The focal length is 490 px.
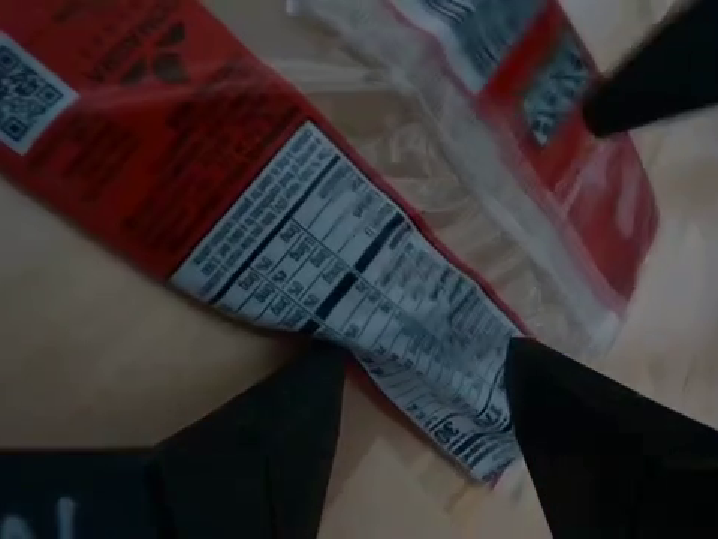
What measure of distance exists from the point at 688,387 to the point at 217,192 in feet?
0.848

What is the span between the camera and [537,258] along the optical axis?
0.128m

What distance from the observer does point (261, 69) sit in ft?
0.292

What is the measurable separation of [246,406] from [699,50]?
0.319 ft

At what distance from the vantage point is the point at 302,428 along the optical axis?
7.2 cm

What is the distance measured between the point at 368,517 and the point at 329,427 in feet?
0.134

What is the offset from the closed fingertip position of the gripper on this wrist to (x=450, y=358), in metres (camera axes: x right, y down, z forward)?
(0.006, 0.001, 0.005)

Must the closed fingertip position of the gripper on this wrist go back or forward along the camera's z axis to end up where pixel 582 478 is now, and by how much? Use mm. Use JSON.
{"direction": "back", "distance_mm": 38}

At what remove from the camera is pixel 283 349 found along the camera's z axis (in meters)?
0.103

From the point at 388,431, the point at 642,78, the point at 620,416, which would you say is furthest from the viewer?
the point at 388,431

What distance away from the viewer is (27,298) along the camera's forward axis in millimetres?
80

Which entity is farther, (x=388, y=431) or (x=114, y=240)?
(x=388, y=431)

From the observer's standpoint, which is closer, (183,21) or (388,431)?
(183,21)

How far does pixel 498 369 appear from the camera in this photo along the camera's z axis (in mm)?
123

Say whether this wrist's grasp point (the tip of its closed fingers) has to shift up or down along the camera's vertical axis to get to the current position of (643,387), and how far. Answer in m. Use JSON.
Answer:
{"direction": "down", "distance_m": 0.032}

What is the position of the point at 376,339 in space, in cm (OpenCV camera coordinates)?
(0.4, 1.5, 10.3)

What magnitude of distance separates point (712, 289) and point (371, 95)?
10.74 inches

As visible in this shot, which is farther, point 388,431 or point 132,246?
point 388,431

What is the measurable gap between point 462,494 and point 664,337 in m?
0.154

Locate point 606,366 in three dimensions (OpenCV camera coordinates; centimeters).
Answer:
(9.9, 3.9, 18.8)

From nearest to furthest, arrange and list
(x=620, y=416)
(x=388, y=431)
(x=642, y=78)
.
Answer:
(x=620, y=416), (x=642, y=78), (x=388, y=431)

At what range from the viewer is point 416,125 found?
0.104 metres

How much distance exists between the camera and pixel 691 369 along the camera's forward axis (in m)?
0.244

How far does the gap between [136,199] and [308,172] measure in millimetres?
30

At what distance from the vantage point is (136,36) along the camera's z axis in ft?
0.268

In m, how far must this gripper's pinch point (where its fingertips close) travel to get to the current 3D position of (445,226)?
0.030

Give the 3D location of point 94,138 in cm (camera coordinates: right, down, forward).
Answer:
(-4.2, -2.1, 8.0)
